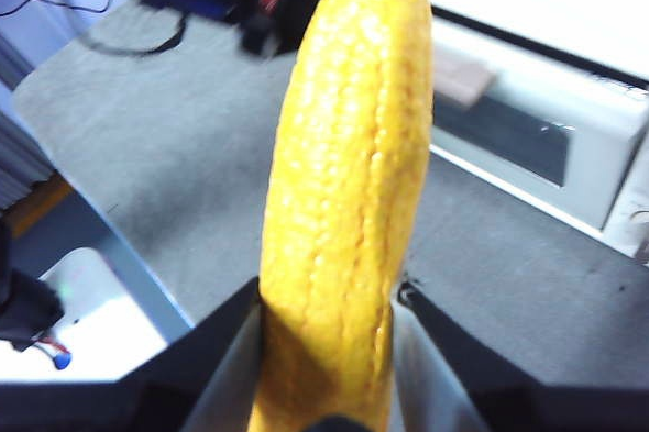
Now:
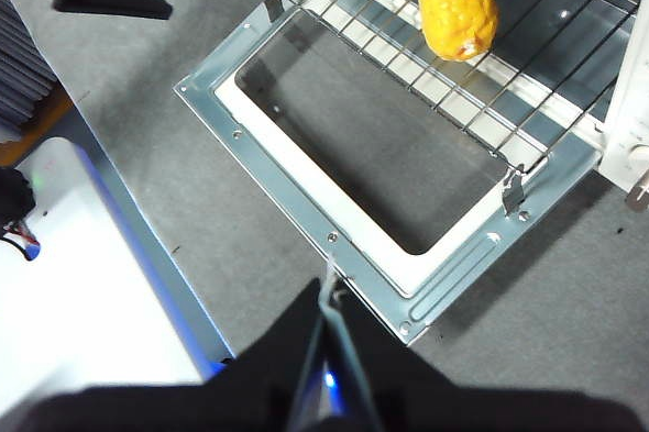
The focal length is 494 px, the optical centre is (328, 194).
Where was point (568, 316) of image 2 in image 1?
[599, 363]
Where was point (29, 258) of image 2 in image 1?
[58, 367]
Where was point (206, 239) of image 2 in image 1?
hidden
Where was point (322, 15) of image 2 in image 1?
hidden
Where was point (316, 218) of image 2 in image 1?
hidden
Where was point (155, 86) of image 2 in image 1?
[188, 196]
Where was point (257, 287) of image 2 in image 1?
hidden
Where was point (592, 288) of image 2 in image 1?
[613, 337]
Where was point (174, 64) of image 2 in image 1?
[205, 176]
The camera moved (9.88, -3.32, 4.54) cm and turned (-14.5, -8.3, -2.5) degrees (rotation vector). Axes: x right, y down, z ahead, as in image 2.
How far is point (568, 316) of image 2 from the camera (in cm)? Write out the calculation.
Same point in image 1: (599, 363)
Lens distortion: small
With the camera's turn undone = (599, 363) rotated by (14.5, 8.3, 2.5) degrees = (676, 254)
Disparity in x = 676 - 568 = 108 px
Pixels from centre = 676 - 328 = 348 px
Depth = (focal length × move right - pixels from centre × move ahead) / disparity = (494 × 9.88 - 348 × 4.54) / 108 = (4880.72 - 1579.92) / 108 = 3300.8 / 108 = 30.6 cm
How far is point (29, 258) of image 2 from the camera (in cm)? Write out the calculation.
Same point in image 1: (58, 367)
Lens distortion: small
With the camera's turn undone = (58, 367) rotated by (14.5, 8.3, 2.5) degrees = (151, 220)
Disparity in x = 151 - 29 = 122 px
Pixels from centre = 151 - 328 = -177 px
Depth = (focal length × move right - pixels from centre × move ahead) / disparity = (494 × 9.88 - (-177) × 4.54) / 122 = (4880.72 - (-803.58)) / 122 = 5684.3 / 122 = 46.6 cm
